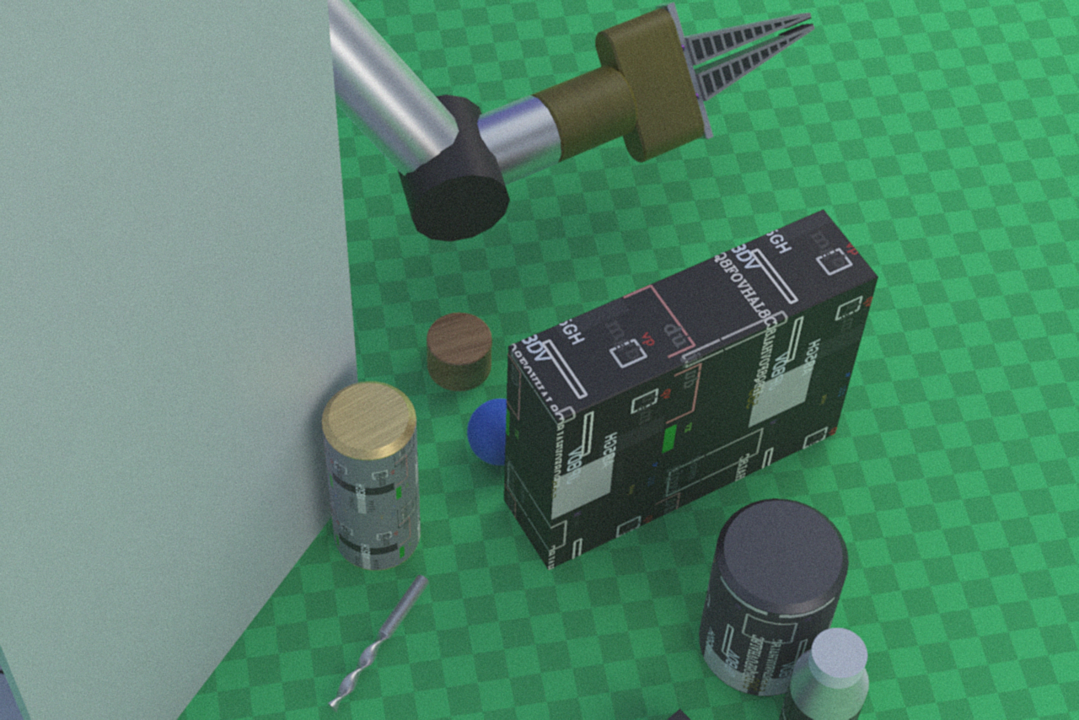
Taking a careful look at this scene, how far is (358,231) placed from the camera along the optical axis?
1.375 metres

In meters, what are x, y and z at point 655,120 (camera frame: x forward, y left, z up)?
(1.327, -0.077, 0.158)

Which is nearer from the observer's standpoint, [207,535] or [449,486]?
[207,535]

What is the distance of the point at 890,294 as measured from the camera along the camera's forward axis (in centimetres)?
135.7

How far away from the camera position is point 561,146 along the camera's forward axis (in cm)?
128.9

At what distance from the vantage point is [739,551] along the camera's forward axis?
1.112 meters

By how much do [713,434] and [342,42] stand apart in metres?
0.322

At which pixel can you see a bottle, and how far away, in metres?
(829, 679), 1.077 metres

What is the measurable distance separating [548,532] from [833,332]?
8.11 inches

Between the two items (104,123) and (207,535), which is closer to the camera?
(104,123)

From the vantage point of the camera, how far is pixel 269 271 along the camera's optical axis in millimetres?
1003

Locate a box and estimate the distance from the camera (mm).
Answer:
(682, 386), 1134 mm

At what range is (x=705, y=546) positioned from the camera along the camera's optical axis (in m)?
1.240

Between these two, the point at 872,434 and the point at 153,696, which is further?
the point at 872,434

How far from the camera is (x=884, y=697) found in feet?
3.885

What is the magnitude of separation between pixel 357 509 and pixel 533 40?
0.467 m

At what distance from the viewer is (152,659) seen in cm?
109.2

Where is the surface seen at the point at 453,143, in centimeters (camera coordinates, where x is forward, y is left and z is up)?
(124.6, 5.4, 13.4)

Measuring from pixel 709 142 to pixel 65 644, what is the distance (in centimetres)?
64.3
